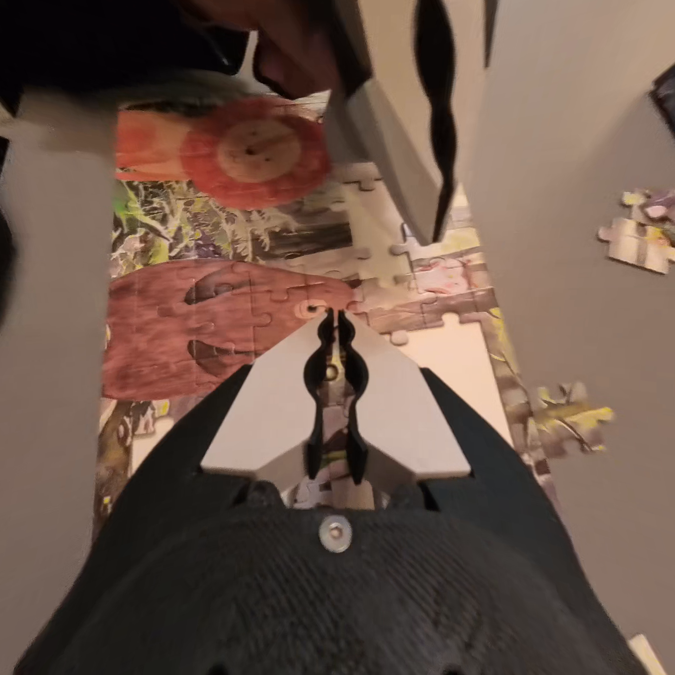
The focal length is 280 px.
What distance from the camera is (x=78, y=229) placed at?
6.66 inches

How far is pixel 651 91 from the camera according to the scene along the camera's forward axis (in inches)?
8.17

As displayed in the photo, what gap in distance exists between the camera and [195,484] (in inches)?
2.40

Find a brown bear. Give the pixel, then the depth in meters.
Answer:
[218,322], 0.156 meters

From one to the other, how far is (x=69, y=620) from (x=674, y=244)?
0.973 ft

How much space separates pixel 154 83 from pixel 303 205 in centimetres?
14.7

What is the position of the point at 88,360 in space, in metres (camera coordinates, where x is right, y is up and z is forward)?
(-0.131, -0.012, 0.149)

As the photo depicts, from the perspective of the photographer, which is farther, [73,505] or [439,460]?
[73,505]

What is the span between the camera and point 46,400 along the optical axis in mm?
144

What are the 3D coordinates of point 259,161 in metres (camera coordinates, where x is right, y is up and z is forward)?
(-0.051, 0.115, 0.184)

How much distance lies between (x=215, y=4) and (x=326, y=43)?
7.4 centimetres

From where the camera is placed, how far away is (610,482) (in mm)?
139

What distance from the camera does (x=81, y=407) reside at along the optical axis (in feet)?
0.47

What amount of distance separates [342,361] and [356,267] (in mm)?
57

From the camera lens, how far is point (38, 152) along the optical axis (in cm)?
18.3

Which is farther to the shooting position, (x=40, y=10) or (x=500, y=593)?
(x=40, y=10)

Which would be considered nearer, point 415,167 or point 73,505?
point 415,167

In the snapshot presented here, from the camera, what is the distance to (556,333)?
0.16m

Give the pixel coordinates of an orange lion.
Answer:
(256,154)
